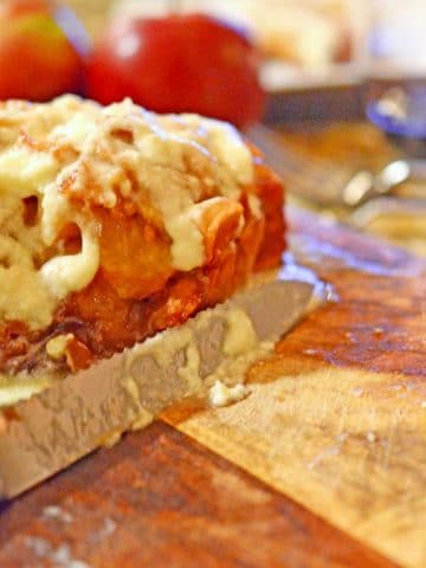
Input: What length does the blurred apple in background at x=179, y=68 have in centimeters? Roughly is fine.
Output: 8 centimeters
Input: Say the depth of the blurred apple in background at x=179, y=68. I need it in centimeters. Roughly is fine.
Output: 56 centimeters
